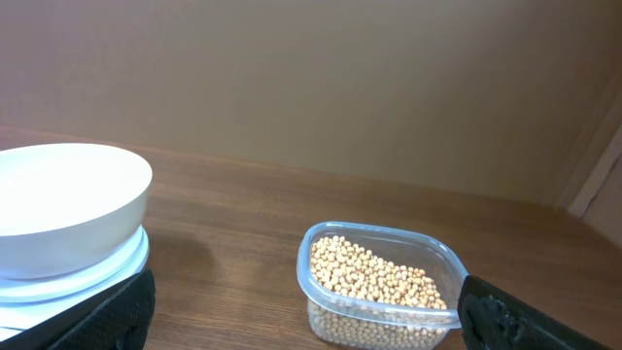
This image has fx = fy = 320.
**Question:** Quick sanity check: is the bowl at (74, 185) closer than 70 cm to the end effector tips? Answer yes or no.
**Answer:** Yes.

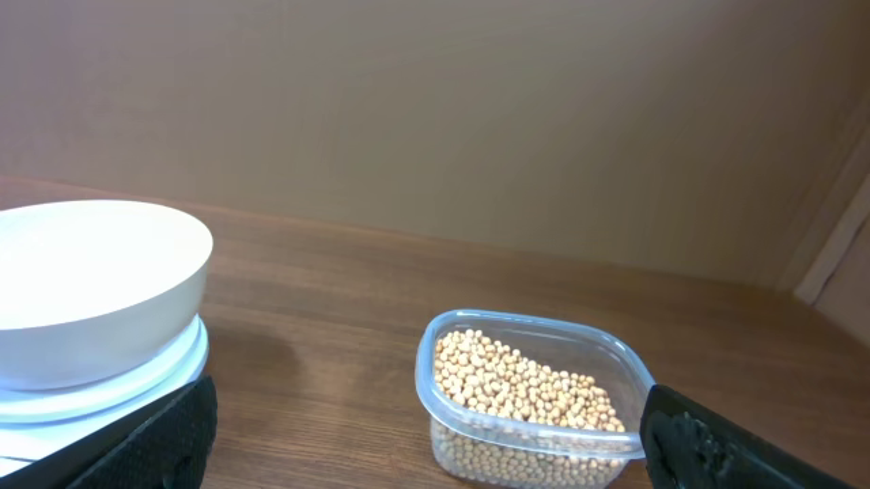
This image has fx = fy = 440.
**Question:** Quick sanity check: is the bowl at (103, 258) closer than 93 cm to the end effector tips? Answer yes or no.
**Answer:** Yes.

